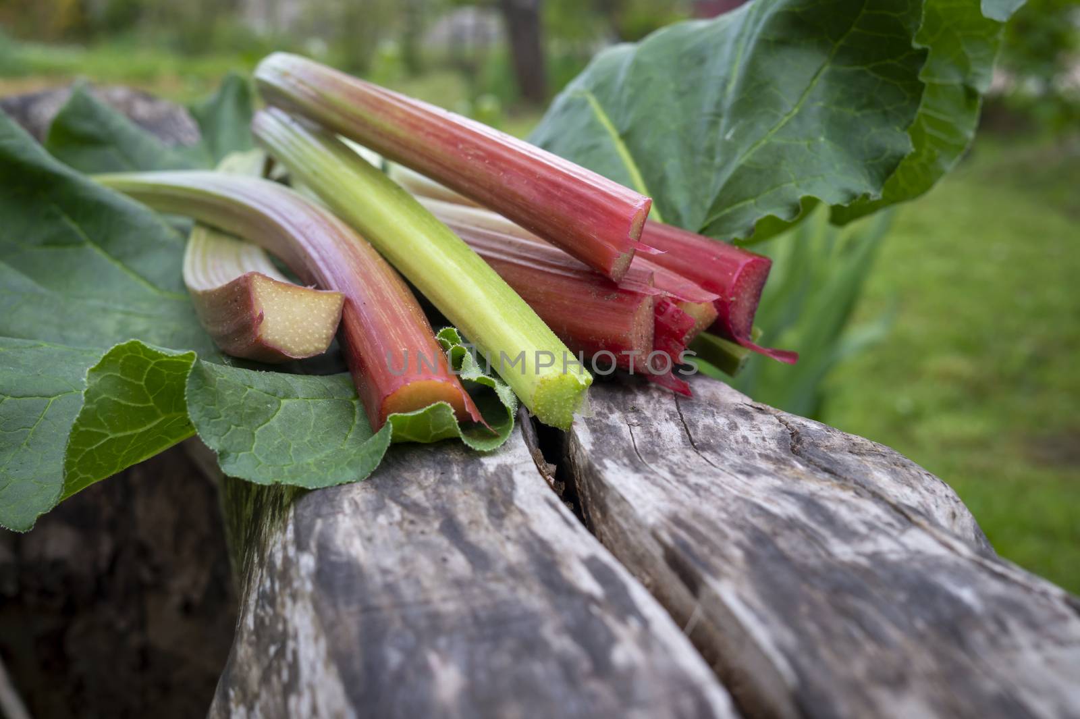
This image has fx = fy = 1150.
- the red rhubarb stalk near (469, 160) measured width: 29 mm
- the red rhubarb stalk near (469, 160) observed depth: 495 mm
